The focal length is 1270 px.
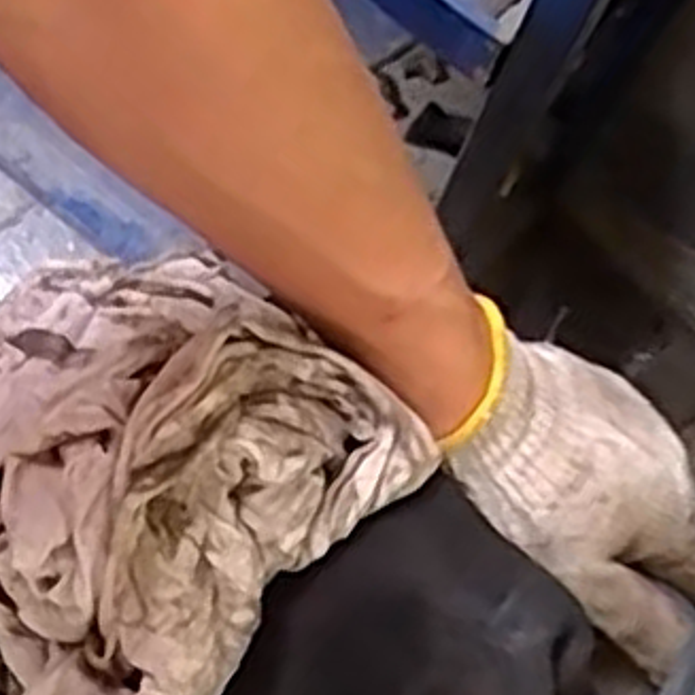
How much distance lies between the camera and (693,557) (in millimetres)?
532

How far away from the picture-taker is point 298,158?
15.74 inches

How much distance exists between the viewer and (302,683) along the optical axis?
45.1 cm

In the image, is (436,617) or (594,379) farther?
(594,379)

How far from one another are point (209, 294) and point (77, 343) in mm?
59

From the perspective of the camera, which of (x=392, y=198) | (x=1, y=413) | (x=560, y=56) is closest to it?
(x=392, y=198)

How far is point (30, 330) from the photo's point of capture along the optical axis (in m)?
0.522

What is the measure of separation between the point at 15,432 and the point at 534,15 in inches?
14.26

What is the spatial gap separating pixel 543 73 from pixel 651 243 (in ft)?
2.541

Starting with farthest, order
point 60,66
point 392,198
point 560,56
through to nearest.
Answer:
point 560,56 > point 392,198 > point 60,66

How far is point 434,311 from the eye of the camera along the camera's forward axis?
455 millimetres

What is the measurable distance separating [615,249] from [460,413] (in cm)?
107.1

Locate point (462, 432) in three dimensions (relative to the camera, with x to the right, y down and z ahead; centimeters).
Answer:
(4.2, 3.2, 48.6)

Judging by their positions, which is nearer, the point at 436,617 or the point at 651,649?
the point at 436,617

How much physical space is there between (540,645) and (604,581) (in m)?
0.070

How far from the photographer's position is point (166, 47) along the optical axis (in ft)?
1.200

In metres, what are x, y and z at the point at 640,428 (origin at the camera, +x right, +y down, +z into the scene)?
(0.115, 0.033, 0.527)

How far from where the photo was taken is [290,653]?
1.480ft

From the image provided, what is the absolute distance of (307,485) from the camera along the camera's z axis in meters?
0.448

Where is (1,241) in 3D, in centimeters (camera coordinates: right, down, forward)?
(-41.4, -12.9, 150.0)

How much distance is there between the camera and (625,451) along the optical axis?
1.681 feet

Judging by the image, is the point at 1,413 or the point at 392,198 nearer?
the point at 392,198

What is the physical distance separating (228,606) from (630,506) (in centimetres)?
17.0
